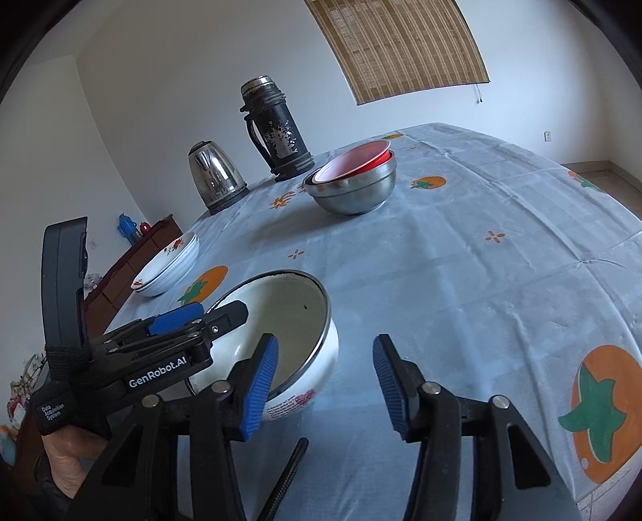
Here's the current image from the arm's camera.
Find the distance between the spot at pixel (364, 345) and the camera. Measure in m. about 0.161 m
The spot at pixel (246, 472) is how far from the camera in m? about 0.111 m
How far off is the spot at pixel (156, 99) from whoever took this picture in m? about 1.466 m
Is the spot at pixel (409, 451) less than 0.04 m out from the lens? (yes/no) no
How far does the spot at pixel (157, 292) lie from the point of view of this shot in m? about 0.372 m
